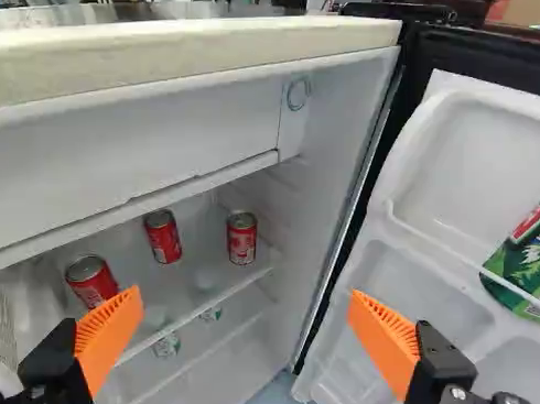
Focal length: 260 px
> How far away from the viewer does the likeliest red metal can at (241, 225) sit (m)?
0.477 m
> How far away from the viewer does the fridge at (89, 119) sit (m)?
0.192 m
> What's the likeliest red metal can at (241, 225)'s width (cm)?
5.3 cm
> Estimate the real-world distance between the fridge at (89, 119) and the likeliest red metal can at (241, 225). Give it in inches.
12.2 in
